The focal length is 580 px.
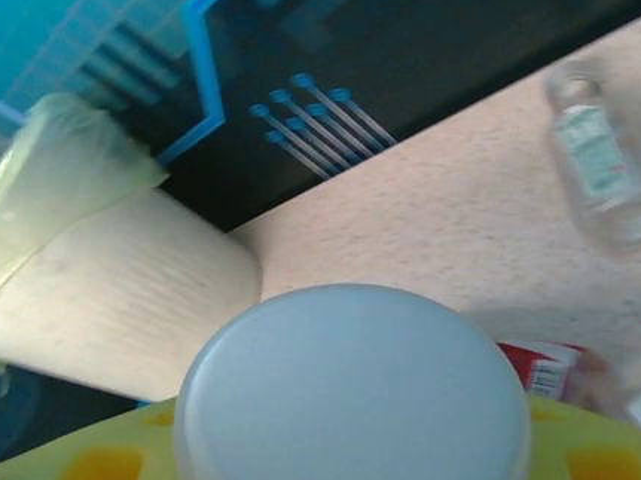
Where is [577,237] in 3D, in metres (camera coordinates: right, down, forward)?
(0.188, -0.002, 0.419)

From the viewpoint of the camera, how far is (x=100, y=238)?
1.891 feet

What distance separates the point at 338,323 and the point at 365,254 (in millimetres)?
528

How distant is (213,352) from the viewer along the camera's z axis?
69 millimetres

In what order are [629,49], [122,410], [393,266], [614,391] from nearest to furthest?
[614,391]
[629,49]
[393,266]
[122,410]

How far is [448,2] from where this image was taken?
50.4cm

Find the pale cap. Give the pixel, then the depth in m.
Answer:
(351, 406), 0.062 m

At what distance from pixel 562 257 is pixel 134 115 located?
1.689ft

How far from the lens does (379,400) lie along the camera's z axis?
0.06 meters

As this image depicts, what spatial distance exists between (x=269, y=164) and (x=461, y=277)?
33.5 centimetres

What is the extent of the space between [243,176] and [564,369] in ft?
1.75

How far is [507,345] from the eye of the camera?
1.145 feet

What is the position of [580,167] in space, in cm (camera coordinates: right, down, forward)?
(17.1, -4.8, 37.2)

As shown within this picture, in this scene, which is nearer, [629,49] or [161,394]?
[629,49]

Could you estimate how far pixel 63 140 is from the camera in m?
0.57

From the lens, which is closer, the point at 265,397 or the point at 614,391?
the point at 265,397

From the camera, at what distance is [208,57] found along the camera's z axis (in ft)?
1.98

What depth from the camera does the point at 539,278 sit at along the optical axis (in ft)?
1.40
